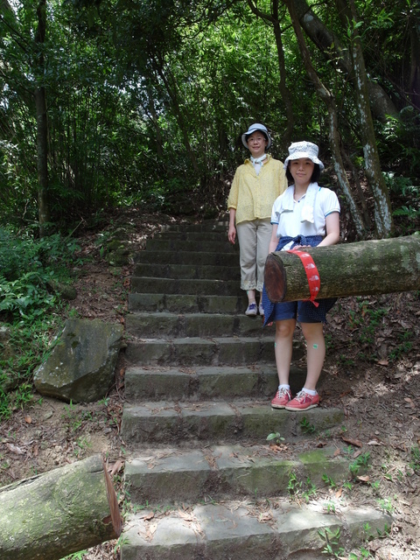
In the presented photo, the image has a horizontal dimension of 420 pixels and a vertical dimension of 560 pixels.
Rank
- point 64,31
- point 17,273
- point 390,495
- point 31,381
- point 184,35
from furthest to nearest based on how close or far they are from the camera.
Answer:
1. point 184,35
2. point 64,31
3. point 17,273
4. point 31,381
5. point 390,495

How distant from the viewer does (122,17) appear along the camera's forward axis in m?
4.93

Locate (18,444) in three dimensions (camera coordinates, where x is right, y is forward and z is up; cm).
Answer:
(-122, 271, -105)

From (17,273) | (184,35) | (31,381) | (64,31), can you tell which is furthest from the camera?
(184,35)

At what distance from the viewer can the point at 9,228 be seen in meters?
5.58

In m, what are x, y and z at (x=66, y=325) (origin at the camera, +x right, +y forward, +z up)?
(-1.11, 3.28, -0.35)

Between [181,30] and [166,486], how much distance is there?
249 inches

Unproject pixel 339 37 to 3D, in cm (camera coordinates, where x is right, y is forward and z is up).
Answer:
(181, 591, 339)

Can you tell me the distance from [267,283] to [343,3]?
4.70m

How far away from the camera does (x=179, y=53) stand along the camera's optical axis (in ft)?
23.0

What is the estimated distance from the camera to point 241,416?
9.57ft

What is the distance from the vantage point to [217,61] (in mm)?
7109

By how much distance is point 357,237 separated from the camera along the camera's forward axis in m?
4.69

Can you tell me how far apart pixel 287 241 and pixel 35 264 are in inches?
93.5

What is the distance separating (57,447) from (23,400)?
0.46 m

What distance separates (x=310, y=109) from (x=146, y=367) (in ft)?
17.0

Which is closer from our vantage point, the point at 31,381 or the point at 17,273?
the point at 31,381

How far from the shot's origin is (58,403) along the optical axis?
9.89 feet

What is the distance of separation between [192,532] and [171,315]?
192cm

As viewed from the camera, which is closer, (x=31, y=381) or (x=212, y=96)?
(x=31, y=381)

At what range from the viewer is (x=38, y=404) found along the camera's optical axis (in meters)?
2.97

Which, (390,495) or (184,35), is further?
(184,35)

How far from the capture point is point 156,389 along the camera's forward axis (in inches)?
124
